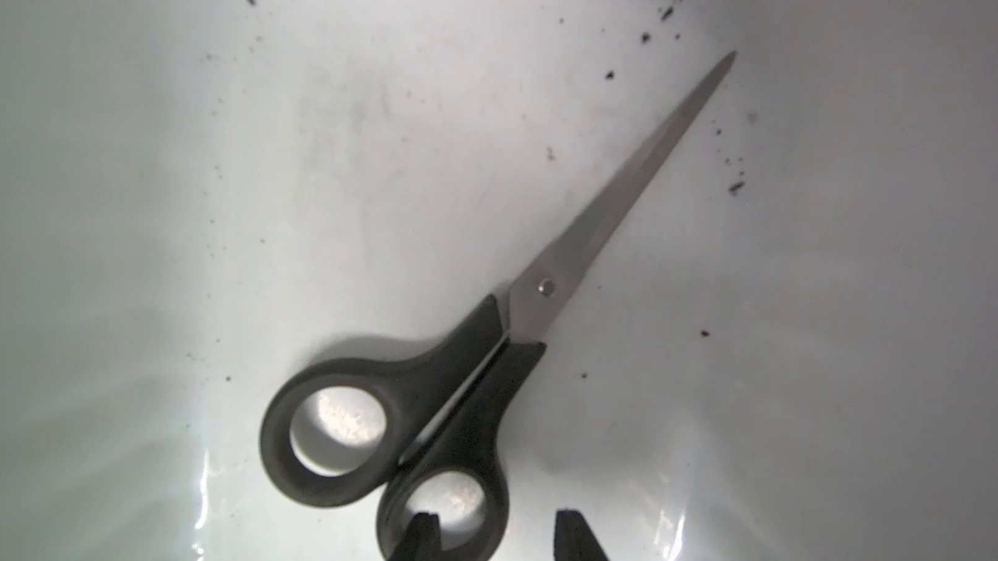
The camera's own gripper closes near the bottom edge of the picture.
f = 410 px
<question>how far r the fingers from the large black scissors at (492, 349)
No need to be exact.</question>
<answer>about 4 cm</answer>
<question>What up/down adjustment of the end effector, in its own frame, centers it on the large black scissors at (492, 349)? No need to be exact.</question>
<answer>up: 4 cm</answer>
